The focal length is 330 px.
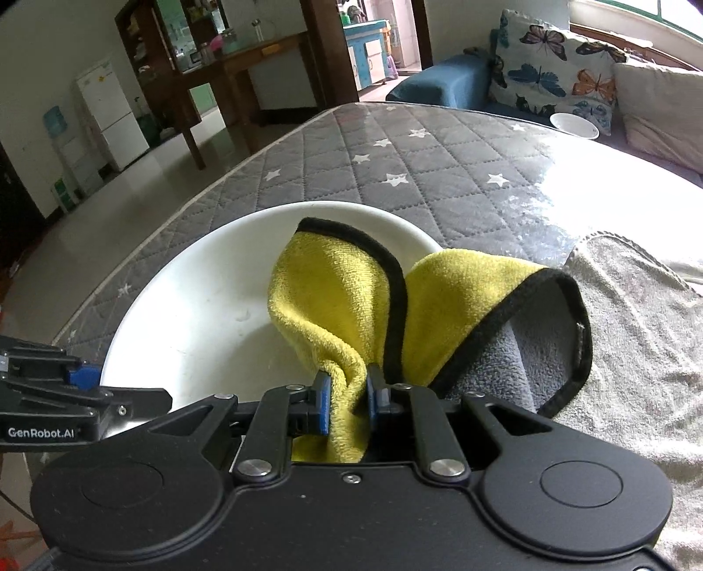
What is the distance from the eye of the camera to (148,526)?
34 mm

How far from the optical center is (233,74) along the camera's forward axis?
1483 millimetres

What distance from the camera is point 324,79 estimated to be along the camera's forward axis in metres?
1.990

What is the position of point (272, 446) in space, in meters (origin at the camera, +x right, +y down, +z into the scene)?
(-0.017, 0.033, 0.063)

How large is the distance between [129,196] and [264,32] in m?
1.869

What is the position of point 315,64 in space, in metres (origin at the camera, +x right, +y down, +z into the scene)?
(-0.258, -1.618, 1.917)

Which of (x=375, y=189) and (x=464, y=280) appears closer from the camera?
(x=464, y=280)

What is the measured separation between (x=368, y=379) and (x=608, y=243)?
23.2 centimetres

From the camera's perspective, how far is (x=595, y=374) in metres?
0.152

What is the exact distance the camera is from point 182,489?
1.79 inches

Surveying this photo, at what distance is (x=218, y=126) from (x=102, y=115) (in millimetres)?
1603

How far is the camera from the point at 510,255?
22.4 cm

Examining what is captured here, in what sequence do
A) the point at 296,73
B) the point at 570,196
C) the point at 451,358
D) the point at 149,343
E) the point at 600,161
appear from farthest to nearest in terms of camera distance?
the point at 296,73 → the point at 600,161 → the point at 570,196 → the point at 149,343 → the point at 451,358

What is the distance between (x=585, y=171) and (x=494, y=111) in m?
1.208

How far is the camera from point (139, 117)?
10.281 feet

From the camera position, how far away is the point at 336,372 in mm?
134

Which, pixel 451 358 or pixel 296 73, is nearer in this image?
pixel 451 358

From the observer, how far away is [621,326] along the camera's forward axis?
165 mm

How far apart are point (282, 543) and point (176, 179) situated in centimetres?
286.7

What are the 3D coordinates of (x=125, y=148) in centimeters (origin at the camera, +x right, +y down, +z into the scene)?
(-278.5, -177.2, 303.6)

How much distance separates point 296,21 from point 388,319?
2.483 m

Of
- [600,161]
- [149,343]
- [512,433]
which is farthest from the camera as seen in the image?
[600,161]
